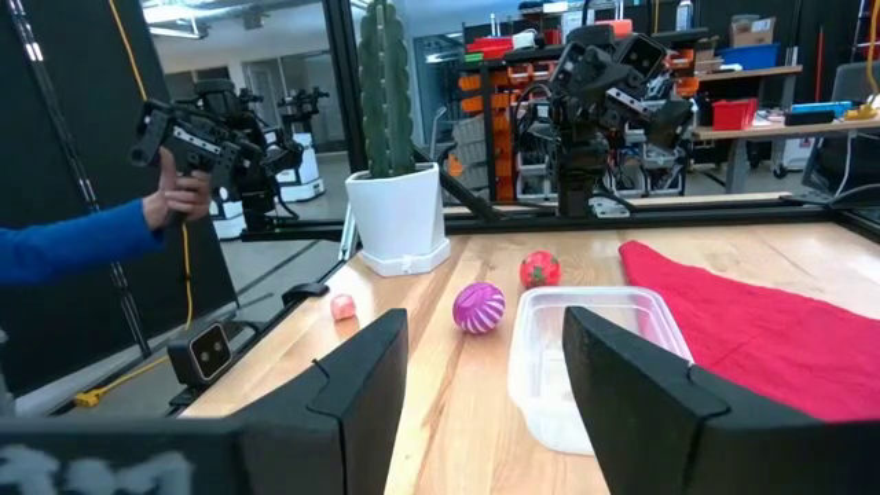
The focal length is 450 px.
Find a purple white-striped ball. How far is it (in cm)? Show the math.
Location: (477, 308)
Endpoints: (478, 282), (478, 333)
Apparent size = 333 − 282 = 51 px
Actual size ≈ 5.2 cm
Depth = focal length × actual size / apparent size = 450 × 5.2 / 51 = 45.9 cm
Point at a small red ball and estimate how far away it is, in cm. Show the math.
Location: (539, 267)
Endpoints: (520, 271), (560, 266)
Apparent size = √((560 − 520)² + (271 − 266)²) = 40 px
Actual size ≈ 4.6 cm
Depth = focal length × actual size / apparent size = 450 × 4.6 / 40 = 51.8 cm
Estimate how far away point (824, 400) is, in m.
0.315
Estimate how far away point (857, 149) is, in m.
2.275
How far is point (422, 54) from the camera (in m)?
4.506
